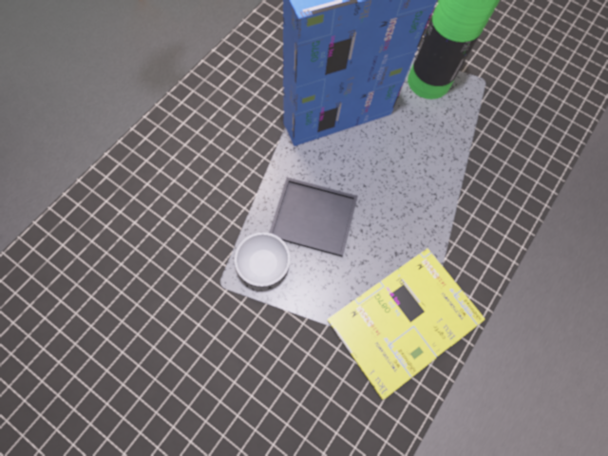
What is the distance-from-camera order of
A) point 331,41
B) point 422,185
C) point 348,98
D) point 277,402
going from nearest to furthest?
point 331,41 < point 277,402 < point 348,98 < point 422,185

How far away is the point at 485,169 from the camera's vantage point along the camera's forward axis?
0.797 metres

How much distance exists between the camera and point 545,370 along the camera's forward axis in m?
1.432

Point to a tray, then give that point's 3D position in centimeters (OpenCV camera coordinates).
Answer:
[313, 217], at (1.8, -2.0, 74.5)

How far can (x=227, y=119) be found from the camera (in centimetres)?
81.0

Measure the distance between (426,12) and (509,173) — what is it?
362 mm

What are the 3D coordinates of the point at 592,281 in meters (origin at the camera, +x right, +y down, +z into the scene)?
(1.071, 0.199, 1.548)

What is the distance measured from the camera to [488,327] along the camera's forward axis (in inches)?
58.04

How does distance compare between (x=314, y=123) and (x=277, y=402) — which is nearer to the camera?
(x=277, y=402)

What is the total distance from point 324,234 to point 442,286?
218 millimetres

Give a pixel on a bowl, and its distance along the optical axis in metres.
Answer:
[262,258], 0.714 metres

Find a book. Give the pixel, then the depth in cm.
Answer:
(405, 322), 68.1 cm

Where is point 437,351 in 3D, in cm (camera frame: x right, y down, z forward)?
(21.4, 19.7, 66.8)

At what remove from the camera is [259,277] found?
700 millimetres

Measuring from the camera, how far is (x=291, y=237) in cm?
73.0

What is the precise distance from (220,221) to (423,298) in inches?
14.65

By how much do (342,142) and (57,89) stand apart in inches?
58.75

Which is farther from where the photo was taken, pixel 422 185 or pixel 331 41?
pixel 422 185

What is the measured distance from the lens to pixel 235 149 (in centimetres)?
78.8

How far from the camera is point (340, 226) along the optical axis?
29.17 inches
